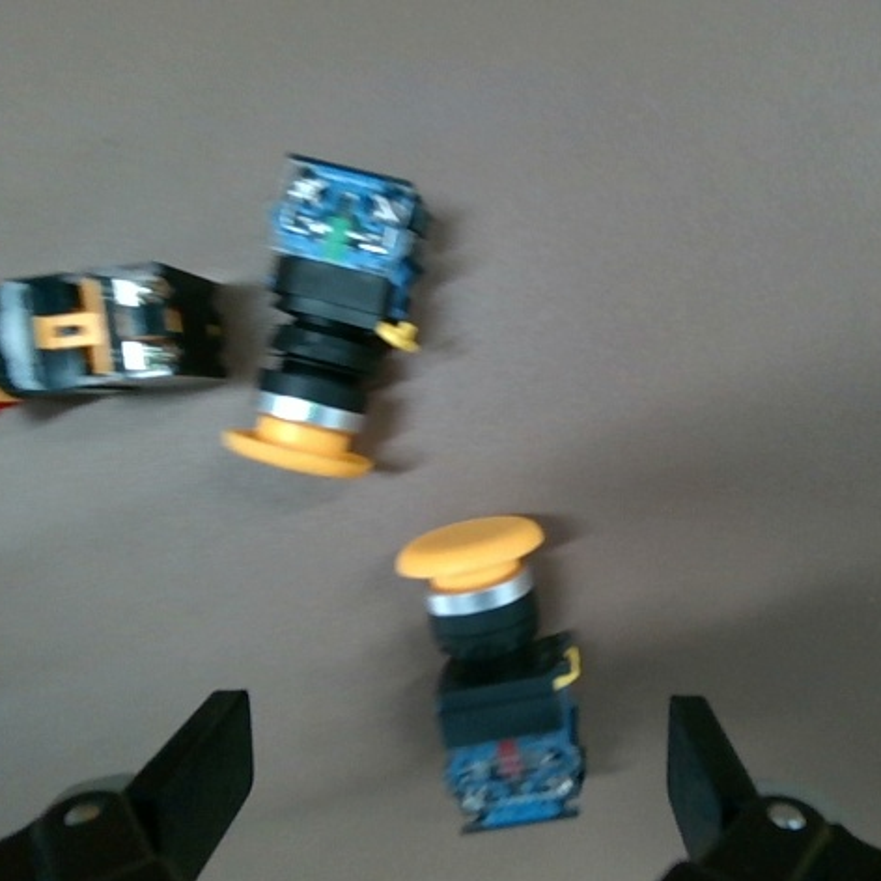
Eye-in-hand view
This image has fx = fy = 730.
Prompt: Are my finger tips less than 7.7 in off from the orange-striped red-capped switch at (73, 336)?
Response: yes

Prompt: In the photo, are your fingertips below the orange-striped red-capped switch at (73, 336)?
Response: yes

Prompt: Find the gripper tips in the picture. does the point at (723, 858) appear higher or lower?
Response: lower

